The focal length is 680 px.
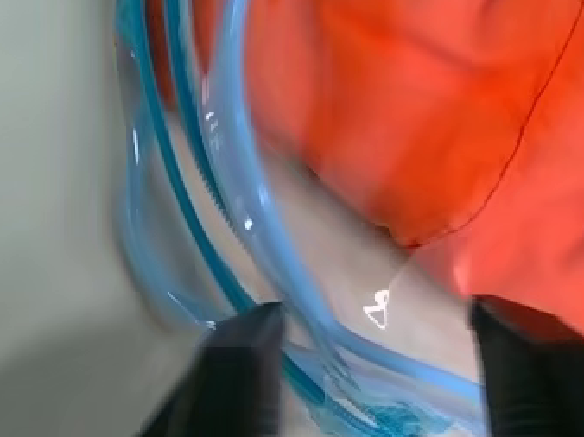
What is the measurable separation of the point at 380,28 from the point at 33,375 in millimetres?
88

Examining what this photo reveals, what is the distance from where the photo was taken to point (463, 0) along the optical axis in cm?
14.2

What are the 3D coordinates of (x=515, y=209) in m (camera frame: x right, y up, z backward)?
(0.046, 0.002, -0.138)

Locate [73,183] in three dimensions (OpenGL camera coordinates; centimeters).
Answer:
(-3.8, 0.6, -12.5)

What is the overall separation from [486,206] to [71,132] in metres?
0.08

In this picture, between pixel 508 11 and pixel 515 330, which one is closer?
pixel 515 330

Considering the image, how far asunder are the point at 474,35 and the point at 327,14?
0.110 ft

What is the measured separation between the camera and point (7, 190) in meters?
0.12

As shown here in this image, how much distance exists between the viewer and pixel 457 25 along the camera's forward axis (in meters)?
0.14

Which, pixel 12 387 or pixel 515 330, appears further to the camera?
pixel 12 387

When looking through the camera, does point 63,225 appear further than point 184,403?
Yes

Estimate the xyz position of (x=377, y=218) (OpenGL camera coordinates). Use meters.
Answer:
(0.017, 0.000, -0.132)

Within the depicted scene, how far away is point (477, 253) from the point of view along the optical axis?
0.13 metres

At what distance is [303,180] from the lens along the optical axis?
130 millimetres

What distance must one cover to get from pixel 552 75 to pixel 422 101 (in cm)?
3.6

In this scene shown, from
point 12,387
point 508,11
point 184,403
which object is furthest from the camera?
point 508,11

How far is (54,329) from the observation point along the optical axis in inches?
4.58

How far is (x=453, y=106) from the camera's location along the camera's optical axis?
13.6cm

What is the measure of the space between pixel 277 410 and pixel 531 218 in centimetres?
8.1

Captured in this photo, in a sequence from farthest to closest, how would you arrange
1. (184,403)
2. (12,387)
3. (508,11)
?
(508,11) → (12,387) → (184,403)

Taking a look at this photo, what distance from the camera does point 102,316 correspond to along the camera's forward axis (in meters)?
0.12

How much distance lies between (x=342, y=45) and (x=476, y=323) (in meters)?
0.06

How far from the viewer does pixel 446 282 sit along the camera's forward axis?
13.5cm
